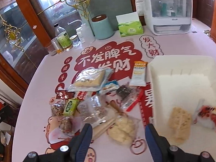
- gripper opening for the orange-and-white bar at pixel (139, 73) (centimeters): 4.8
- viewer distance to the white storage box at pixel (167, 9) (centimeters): 40.7
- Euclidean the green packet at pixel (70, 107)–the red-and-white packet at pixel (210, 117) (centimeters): 43.3
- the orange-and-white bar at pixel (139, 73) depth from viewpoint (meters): 0.383
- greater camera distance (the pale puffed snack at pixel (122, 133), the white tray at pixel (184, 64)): white tray
